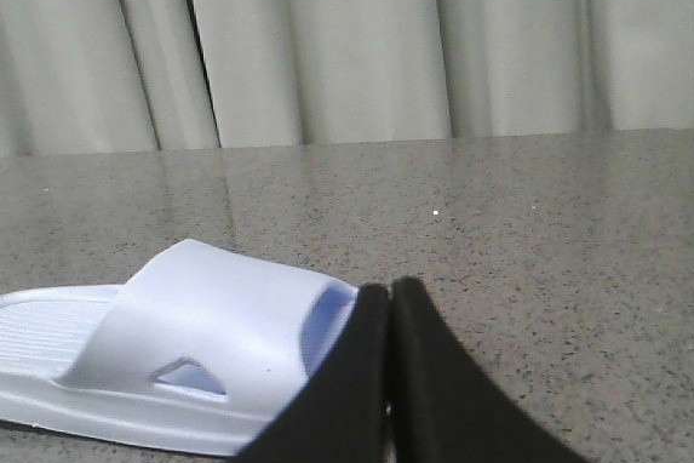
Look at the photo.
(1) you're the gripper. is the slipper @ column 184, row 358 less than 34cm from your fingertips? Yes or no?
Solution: Yes
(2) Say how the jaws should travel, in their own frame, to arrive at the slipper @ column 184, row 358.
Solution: 8.0cm left, then 8.1cm down, then 9.4cm forward
